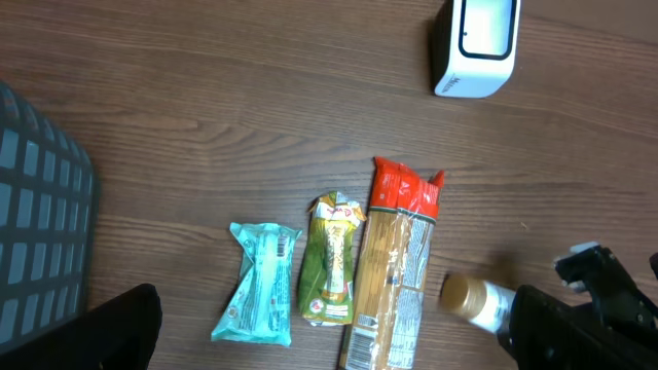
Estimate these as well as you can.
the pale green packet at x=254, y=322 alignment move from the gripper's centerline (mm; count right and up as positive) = -77, -202
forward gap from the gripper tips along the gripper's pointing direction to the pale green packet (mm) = 172
